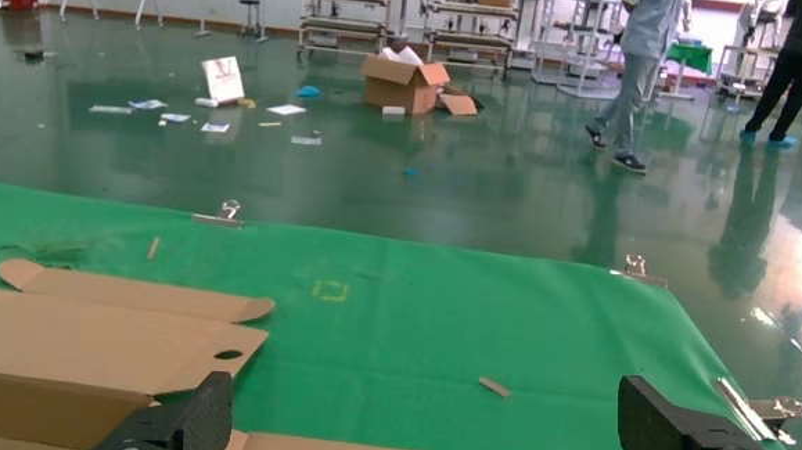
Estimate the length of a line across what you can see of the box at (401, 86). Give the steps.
True size ≈ 57.0 cm
Opposite edges: (366, 82), (436, 90)
Size in pixels = sqrt((436 - 366)^2 + (90 - 82)^2) = 70 px
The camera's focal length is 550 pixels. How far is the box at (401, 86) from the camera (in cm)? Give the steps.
Distance = focal length * true size / size in pixels = 550 * 57.0 / 70 = 447.9 cm
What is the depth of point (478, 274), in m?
0.707
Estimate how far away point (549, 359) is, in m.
0.559
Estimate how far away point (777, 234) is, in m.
2.851
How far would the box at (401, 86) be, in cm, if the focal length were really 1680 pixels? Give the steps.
Distance = focal length * true size / size in pixels = 1680 * 57.0 / 70 = 1368.0 cm
